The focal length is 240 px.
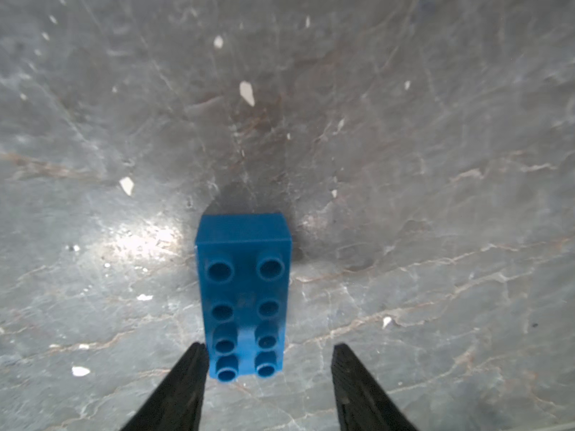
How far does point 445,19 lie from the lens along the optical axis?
7.9cm

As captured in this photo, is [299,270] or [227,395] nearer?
[299,270]

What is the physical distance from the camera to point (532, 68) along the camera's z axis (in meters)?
0.091

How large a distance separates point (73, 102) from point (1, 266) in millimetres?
68

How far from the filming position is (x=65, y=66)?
0.065 metres

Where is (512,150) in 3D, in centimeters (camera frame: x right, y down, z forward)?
(9.1, -2.5, 10.4)

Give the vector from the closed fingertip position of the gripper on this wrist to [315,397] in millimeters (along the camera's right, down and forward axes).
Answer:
(23, 57, 61)

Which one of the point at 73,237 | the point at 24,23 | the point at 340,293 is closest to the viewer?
the point at 24,23

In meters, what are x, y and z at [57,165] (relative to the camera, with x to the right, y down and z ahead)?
(-0.075, -0.015, 0.075)

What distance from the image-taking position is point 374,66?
0.081 m

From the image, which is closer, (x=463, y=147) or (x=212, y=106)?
(x=212, y=106)

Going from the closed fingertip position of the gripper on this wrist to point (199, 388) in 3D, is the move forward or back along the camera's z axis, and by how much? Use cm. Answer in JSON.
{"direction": "back", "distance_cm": 2.3}

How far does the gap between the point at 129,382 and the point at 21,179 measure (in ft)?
0.343

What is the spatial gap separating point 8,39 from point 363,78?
0.102 meters

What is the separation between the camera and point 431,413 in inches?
7.51

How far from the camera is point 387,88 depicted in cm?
8.5

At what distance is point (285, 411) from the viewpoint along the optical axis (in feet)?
0.514

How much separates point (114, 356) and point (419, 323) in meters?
0.162

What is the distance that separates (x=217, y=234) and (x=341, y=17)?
0.240 feet

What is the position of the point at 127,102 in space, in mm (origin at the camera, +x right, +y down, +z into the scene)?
(-49, -33, 72)

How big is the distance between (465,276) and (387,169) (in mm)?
79

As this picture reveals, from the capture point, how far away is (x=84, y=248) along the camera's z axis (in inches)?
3.46

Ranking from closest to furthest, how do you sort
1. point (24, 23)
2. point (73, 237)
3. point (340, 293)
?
point (24, 23) → point (73, 237) → point (340, 293)

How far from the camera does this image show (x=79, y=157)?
0.246ft

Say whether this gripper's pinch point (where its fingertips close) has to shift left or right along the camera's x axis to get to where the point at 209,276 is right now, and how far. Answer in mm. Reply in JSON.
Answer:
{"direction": "left", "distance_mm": 20}

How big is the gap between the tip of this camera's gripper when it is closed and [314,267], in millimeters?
37
